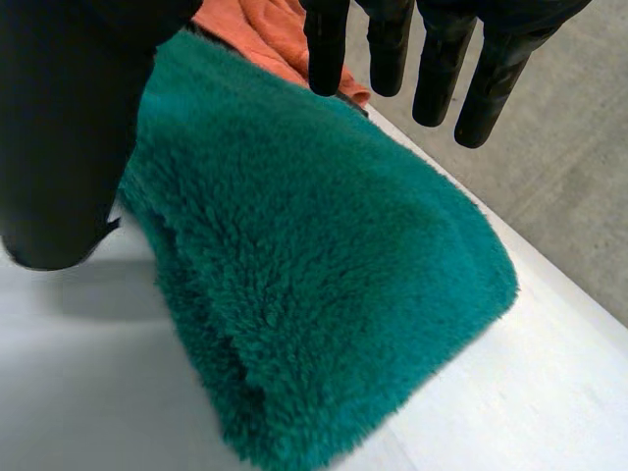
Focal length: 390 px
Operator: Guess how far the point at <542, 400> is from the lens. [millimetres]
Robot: 209 mm
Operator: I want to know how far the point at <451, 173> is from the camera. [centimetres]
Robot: 67.5 cm
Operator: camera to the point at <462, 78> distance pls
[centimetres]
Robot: 66.3 cm
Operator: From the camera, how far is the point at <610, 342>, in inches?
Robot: 15.4 in
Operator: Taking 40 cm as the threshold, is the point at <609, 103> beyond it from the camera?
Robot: yes
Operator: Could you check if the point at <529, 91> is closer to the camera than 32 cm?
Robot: no
